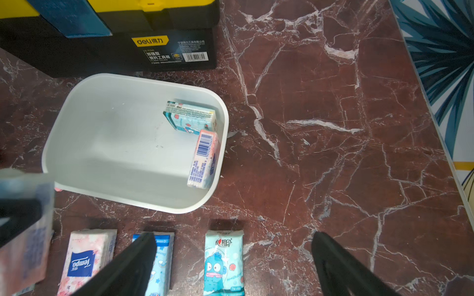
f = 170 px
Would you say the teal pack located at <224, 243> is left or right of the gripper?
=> Left.
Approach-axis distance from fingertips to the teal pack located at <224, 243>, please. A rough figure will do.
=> That'd be 8 centimetres.
